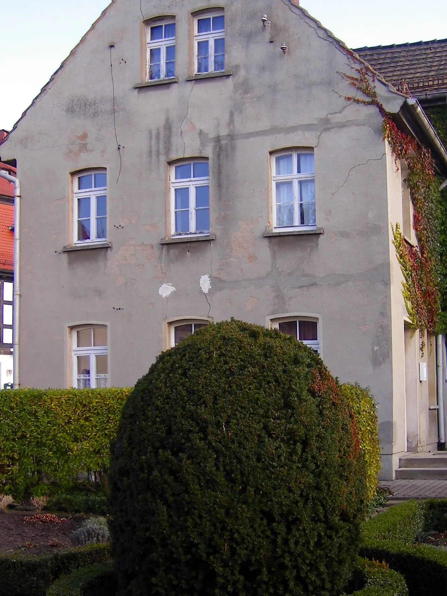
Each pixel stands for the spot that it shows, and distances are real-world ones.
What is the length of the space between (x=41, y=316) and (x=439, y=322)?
920 centimetres

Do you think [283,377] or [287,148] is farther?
[287,148]

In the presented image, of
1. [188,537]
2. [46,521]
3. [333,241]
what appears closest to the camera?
[188,537]

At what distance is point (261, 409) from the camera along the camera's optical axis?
192 inches

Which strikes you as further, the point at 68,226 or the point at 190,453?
the point at 68,226

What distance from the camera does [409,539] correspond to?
7.89 meters

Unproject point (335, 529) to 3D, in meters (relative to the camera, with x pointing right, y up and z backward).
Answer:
(0.70, -1.44, -4.84)

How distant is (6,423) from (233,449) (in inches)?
359

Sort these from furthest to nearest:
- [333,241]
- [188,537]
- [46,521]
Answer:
[333,241], [46,521], [188,537]

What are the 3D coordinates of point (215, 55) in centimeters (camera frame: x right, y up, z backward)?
(-17, 510, -1703)

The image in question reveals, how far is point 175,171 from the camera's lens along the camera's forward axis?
56.0 feet

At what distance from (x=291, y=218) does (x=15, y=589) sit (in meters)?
10.5

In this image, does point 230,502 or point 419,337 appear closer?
point 230,502

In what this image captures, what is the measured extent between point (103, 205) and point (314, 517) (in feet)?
45.1

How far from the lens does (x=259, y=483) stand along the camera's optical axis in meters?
4.62

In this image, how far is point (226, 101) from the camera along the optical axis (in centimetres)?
1658

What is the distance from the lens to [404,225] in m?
16.5

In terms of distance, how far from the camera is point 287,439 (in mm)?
4818

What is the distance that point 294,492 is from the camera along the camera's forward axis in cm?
467

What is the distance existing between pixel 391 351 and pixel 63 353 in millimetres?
7162

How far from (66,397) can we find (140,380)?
7.71 meters

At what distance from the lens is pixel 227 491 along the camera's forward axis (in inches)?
181

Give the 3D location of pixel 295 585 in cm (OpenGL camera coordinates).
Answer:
(44, -175, -471)
